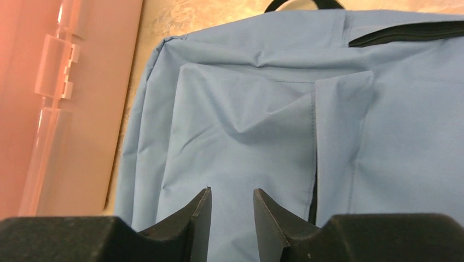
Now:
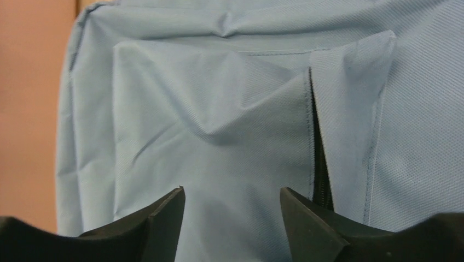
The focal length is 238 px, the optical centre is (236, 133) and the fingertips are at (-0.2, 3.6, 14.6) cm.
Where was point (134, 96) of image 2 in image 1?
[189, 102]
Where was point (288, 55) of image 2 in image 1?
[302, 83]
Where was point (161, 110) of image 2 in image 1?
[207, 114]
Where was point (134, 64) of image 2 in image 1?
[193, 79]
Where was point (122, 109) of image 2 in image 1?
[179, 111]
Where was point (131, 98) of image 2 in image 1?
[186, 103]
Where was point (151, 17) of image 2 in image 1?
[208, 49]
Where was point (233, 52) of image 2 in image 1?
[263, 78]
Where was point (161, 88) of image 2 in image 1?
[209, 98]
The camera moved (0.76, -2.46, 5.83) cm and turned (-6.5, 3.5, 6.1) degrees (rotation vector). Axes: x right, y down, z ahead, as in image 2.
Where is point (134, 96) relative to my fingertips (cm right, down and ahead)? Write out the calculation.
Same point in image 1: (189, 102)
Lens distortion: small
Without the rotation = (189, 102) rotated by (6.5, -3.5, -6.1) degrees = (168, 80)
Shift in x = 168 - 134 = 34 px
Pixels from centre = 168 - 236 = -68 px
Depth = (focal length * move right - pixels from centre * move ahead) / shift = (238 * 0.76 - (-68) * 5.83) / 34 = (180.88 - (-396.44)) / 34 = 577.32 / 34 = 17.0 cm
Right of the camera = (x - centre x) * depth / focal length = (134 - 236) * 17.0 / 238 = -7.3 cm
Down from the camera = (y - centre y) * depth / focal length = (96 - 133) * 17.0 / 238 = -2.6 cm
From the fingertips = (right, down, depth) - fingertips = (-7.3, -2.6, 17.0) - (-0.2, 3.6, 14.6) = (-7.1, -6.2, 2.4) cm
Would the fingertips close on that exact spot? no
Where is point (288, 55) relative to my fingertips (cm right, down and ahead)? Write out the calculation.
Same point in image 1: (302, 83)
Lens distortion: small
Without the rotation = (302, 83) rotated by (6.5, -3.5, -6.1) degrees = (281, 49)
Shift in x = 281 - 288 = -7 px, too small to triangulate
Estimated depth ~ 15.2 cm
Right of the camera = (x - centre x) * depth / focal length = (288 - 236) * 15.2 / 238 = 3.3 cm
Down from the camera = (y - centre y) * depth / focal length = (55 - 133) * 15.2 / 238 = -5.0 cm
From the fingertips = (right, down, depth) - fingertips = (3.3, -5.0, 15.2) - (-0.2, 3.6, 14.6) = (3.5, -8.6, 0.6) cm
Would the fingertips close on that exact spot? no
